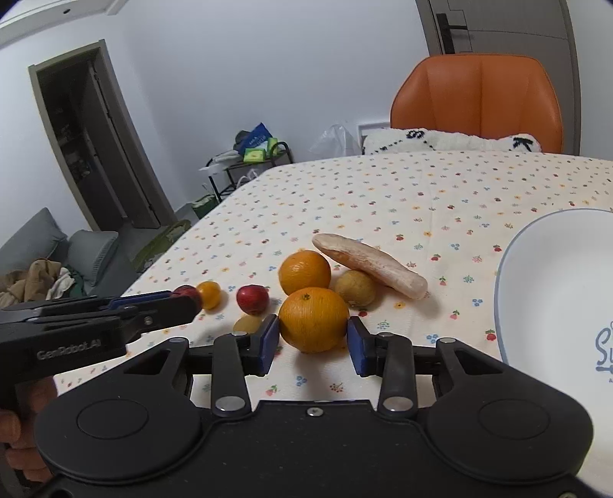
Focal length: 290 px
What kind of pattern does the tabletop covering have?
It has small, colourful motifs scattered over a cream background.

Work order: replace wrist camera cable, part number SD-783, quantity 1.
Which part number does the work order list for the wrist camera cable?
SD-783

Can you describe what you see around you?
My black gripper is at a table where several round fruits and a long pinkish-brown item are gathered, with a white dish off to the right. Behind the table is an orange-brown chair in front of a pale wall. A grey sofa and a doorway are over on the left.

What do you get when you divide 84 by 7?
12

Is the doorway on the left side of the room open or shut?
Open

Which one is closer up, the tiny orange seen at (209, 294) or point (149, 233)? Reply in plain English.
Checking the tiny orange seen at (209, 294) against point (149, 233), the one with less depth is the tiny orange seen at (209, 294).

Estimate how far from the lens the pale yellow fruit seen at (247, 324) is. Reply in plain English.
Seen from the camera, the pale yellow fruit seen at (247, 324) lies at a depth of 183 millimetres.

